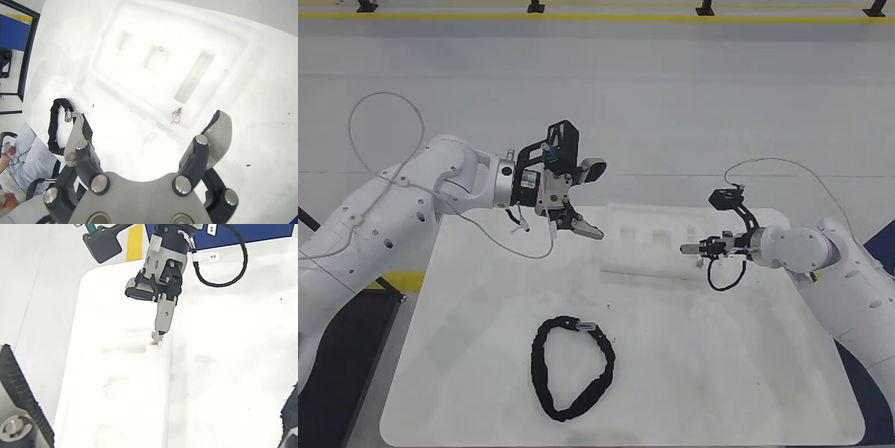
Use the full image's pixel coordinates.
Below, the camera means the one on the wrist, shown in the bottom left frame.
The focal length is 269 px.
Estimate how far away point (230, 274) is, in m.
0.65
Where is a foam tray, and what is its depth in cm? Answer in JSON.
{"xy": [116, 412], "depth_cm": 47.7}
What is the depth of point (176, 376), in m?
0.53
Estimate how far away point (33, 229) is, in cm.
203.5
